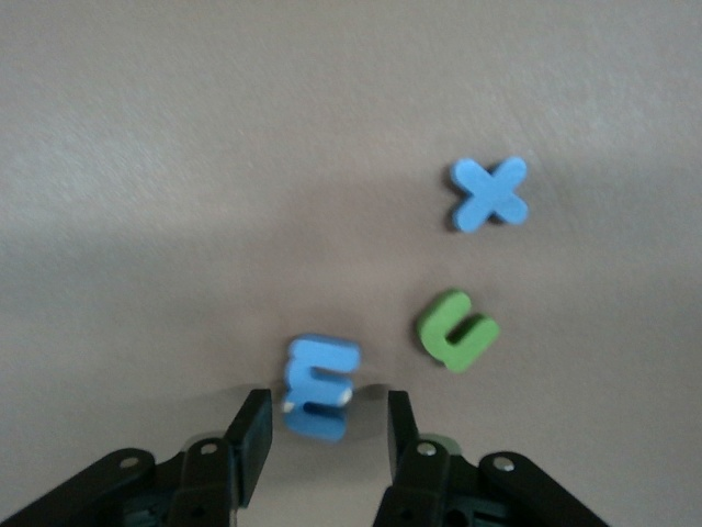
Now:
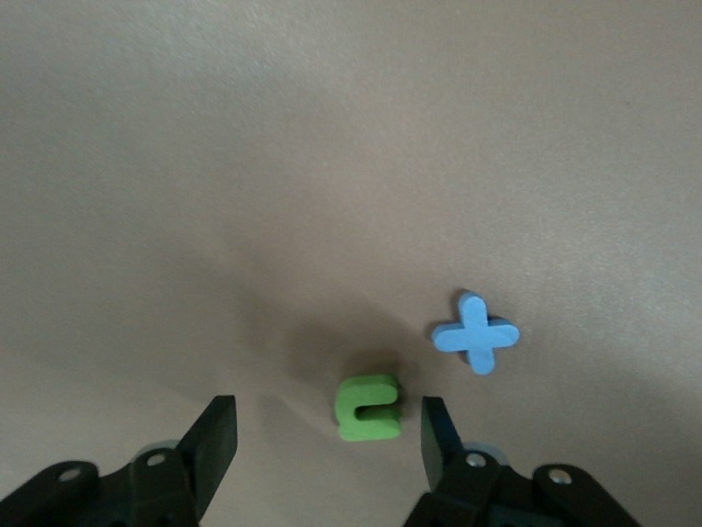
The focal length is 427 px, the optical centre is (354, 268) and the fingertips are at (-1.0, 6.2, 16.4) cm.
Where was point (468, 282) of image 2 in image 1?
[446, 157]
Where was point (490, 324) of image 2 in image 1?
[493, 173]
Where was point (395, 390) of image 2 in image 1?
[464, 295]
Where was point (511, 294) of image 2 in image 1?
[490, 136]
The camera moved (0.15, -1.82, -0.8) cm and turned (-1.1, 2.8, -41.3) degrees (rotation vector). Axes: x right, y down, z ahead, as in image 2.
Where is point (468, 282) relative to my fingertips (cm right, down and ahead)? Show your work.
Same point in image 1: (446, 157)
Lens distortion: small
With the camera's turn undone = (446, 157) rotated by (1.1, -2.8, 41.3) degrees = (479, 231)
Shift in y = 231 - 282 = -51 px
Pixels from centre = 231 - 268 = -37 px
Depth = (focal length * move down - pixels from centre * move ahead) / shift = (427 * (-1.82) - (-37) * (-0.8)) / (-51) = (-777.14 - 29.6) / (-51) = -806.74 / (-51) = 15.8 cm
Right of the camera = (x - centre x) * depth / focal length = (468 - 354) * 15.8 / 427 = 4.2 cm
Down from the camera = (y - centre y) * depth / focal length = (282 - 268) * 15.8 / 427 = 0.5 cm
From the fingertips = (right, down, depth) - fingertips = (4.2, 0.5, 15.8) - (-1.0, 6.2, 16.4) = (5.2, -5.7, -0.6) cm
Would the fingertips close on that exact spot? no
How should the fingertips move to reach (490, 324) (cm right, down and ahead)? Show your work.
Same point in image 1: (493, 173)
Lens distortion: small
With the camera's turn undone = (493, 173) rotated by (1.1, -2.8, 41.3) degrees = (502, 273)
Shift in y = 273 - 324 = -51 px
Pixels from centre = 273 - 268 = 5 px
Depth = (focal length * move down - pixels from centre * move ahead) / shift = (427 * (-1.82) - 5 * (-0.8)) / (-51) = (-777.14 - (-4)) / (-51) = -773.14 / (-51) = 15.2 cm
Right of the camera = (x - centre x) * depth / focal length = (490 - 354) * 15.2 / 427 = 4.8 cm
Down from the camera = (y - centre y) * depth / focal length = (324 - 268) * 15.2 / 427 = 2.0 cm
From the fingertips = (right, down, depth) - fingertips = (4.8, 2.0, 15.2) - (-1.0, 6.2, 16.4) = (5.8, -4.2, -1.2) cm
Would the fingertips close on that exact spot? no
